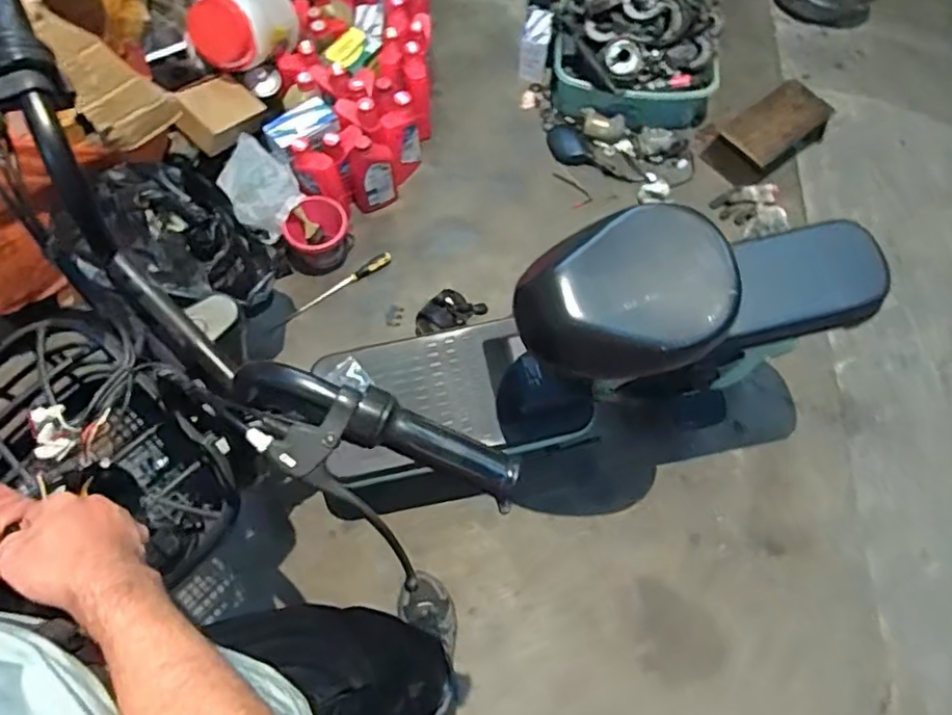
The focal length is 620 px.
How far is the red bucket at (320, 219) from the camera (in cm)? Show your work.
Opposite edges: (281, 225), (350, 224)
Real span across the line of sight ≈ 17.5 cm
Apparent span = sqrt((350 - 281)^2 + (225 - 224)^2) = 69 px
Distance = focal length * real span / apparent span = 620 * 17.5 / 69 = 157.2 cm
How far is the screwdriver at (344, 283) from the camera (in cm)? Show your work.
Opposite edges: (284, 319), (392, 257)
Real span across the line of sight ≈ 31.5 cm
Apparent span = sqrt((392 - 284)^2 + (319 - 257)^2) = 125 px
Distance = focal length * real span / apparent span = 620 * 31.5 / 125 = 156.2 cm
